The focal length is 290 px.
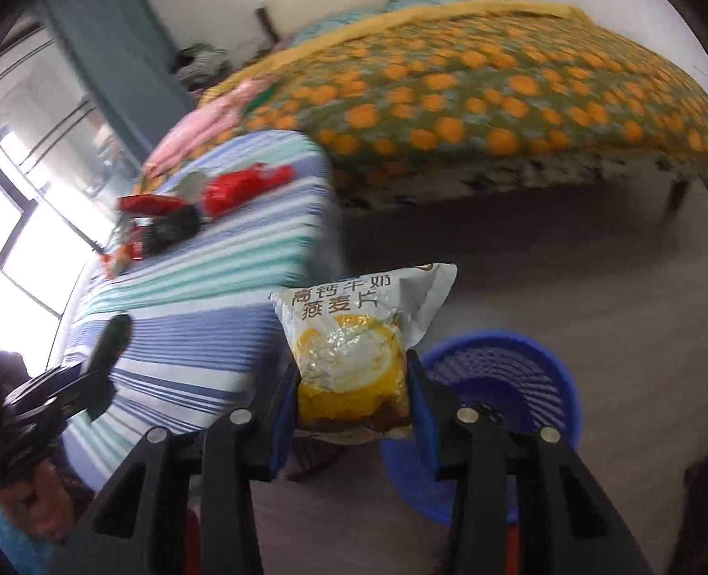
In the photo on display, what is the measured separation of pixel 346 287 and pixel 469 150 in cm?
40.8

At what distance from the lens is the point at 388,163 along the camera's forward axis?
18.04 inches

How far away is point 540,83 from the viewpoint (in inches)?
12.63

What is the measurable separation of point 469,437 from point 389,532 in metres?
0.611

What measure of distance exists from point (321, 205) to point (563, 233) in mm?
712

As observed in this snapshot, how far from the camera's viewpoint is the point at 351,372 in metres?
0.096

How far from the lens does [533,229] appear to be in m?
0.664

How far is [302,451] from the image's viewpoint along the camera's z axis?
0.535 m

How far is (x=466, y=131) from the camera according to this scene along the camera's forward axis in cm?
38.6

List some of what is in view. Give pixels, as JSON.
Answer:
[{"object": "blue mesh basket", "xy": [505, 386]}, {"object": "window", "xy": [22, 210]}]

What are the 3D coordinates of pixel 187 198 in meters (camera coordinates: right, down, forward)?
(-0.261, -0.142, 0.378)

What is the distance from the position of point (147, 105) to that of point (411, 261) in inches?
78.76

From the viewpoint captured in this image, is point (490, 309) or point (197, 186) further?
point (490, 309)

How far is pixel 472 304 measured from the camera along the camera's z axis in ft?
2.082

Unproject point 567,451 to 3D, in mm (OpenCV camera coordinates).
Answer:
(61, 46, 54)

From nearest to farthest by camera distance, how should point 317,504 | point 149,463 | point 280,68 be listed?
point 149,463 → point 317,504 → point 280,68

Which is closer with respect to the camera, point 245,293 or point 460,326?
point 245,293

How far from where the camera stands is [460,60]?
1.209ft
